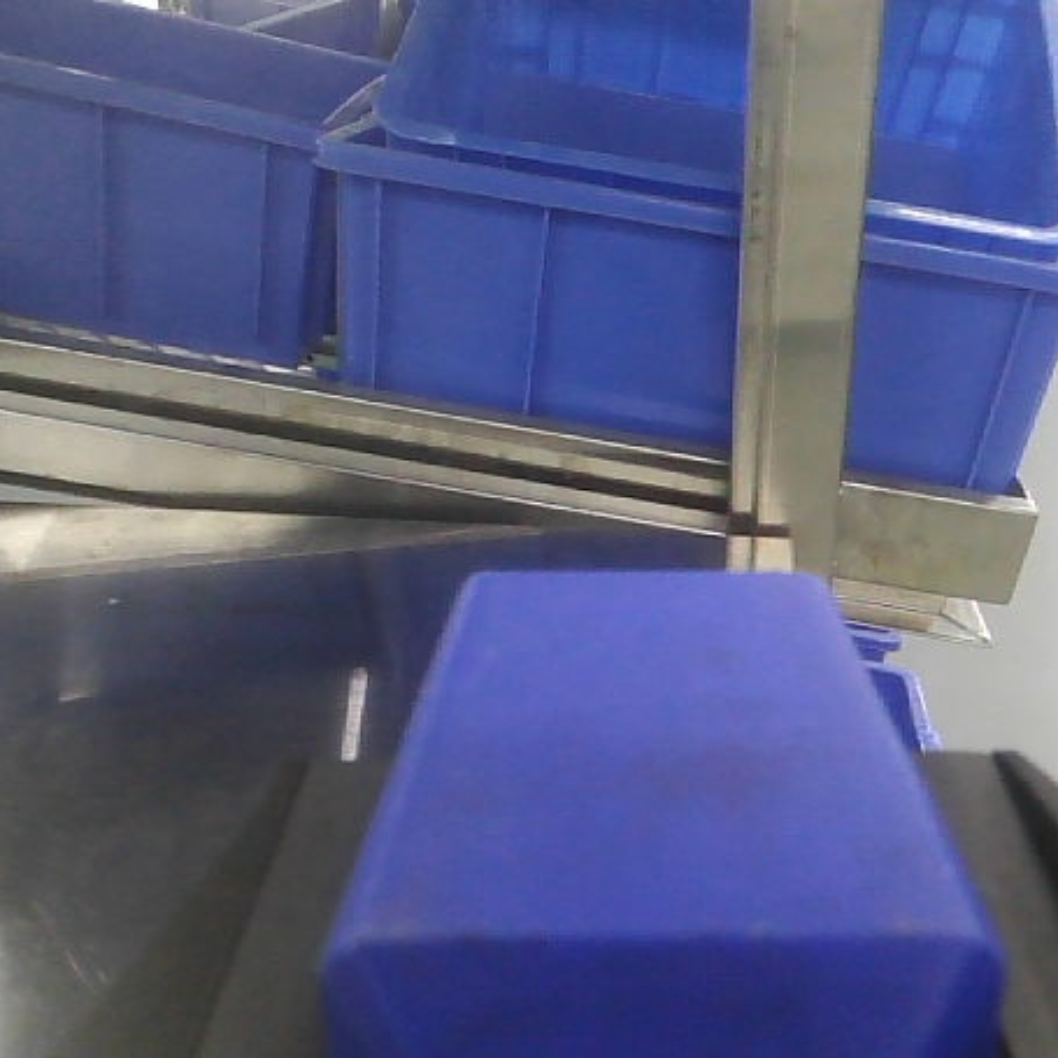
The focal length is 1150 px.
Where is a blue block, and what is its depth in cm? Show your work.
Location: (659, 882)
Endpoints: (368, 844), (949, 844)
Size in pixels = 949 − 368 = 581 px
Real size ≈ 3.9 cm
Distance = focal length × real size ÷ size in pixels = 1150 × 3.9 ÷ 581 = 7.7 cm
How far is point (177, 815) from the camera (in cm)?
44.1
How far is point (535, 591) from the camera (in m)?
0.112
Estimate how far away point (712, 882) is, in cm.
7.4
